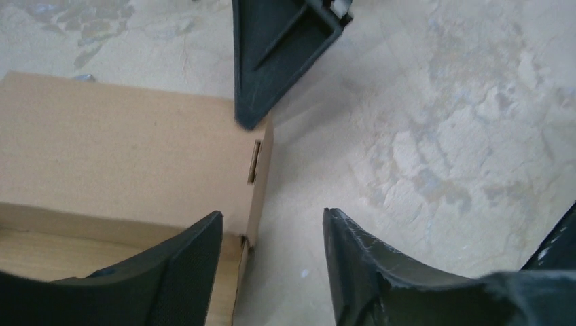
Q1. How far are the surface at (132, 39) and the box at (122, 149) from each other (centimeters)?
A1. 16.8

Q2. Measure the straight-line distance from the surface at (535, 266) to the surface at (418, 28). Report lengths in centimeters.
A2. 25.1

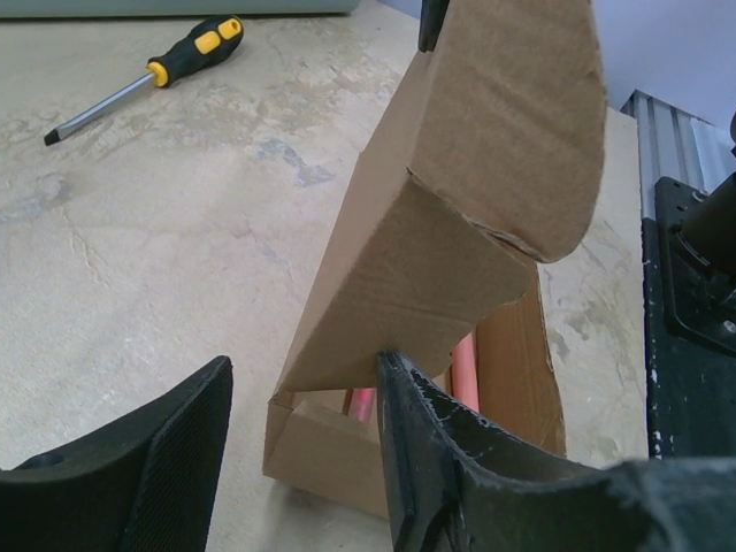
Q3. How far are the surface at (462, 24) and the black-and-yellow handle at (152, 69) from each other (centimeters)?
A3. 31.5

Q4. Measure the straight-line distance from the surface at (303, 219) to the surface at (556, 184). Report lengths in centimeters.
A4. 22.4

